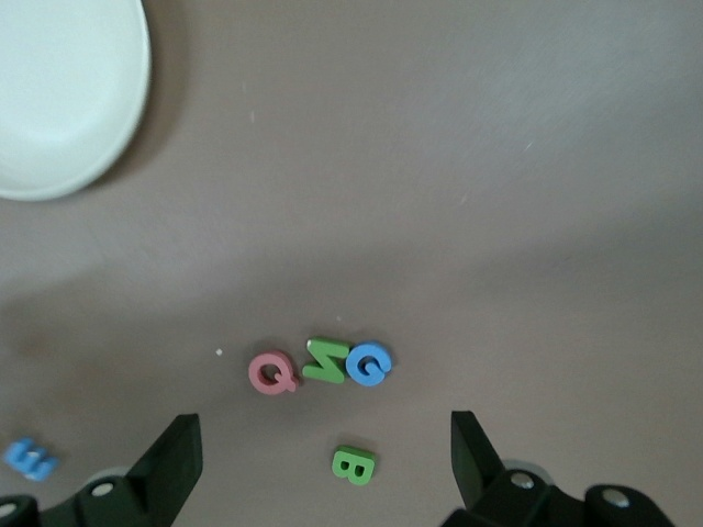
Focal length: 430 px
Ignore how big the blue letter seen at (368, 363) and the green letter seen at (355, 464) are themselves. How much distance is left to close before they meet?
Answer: approximately 5.6cm
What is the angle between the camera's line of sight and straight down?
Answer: approximately 12°
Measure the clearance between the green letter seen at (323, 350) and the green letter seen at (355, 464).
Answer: approximately 5.4cm
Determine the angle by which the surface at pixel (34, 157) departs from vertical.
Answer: approximately 69°
